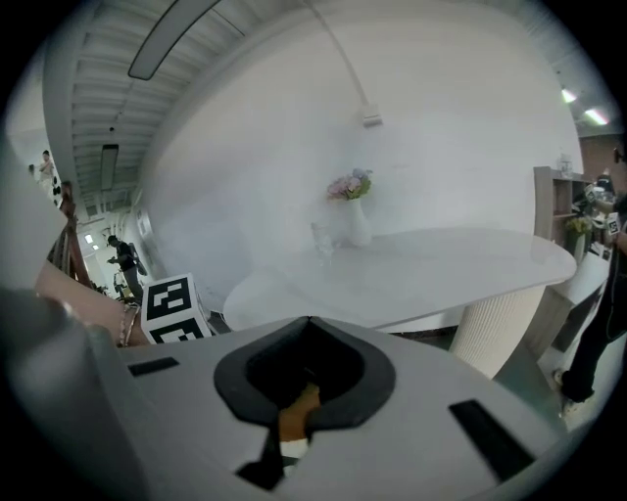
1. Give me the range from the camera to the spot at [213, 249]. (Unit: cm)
Looks like 116.0 centimeters.
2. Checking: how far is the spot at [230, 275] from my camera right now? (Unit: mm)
Estimated at 1175 millimeters.
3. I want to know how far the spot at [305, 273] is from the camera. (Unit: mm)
Roughly 508 millimeters from the viewpoint.
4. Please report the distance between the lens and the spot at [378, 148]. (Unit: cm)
I'd say 58.8 centimeters.
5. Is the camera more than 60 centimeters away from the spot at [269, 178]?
Yes
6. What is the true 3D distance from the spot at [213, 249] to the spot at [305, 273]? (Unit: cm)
It comes to 107.1 centimeters.
